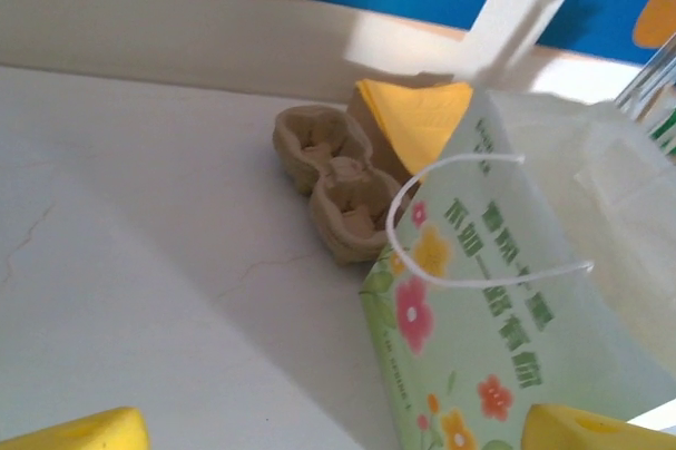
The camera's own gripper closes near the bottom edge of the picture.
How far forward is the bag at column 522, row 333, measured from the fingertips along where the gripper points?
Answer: Approximately 14.4 cm.
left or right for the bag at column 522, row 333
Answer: Right for the bag at column 522, row 333.
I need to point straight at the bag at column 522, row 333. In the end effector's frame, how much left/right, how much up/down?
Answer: 11.2 cm to the right; 7.3 cm down.
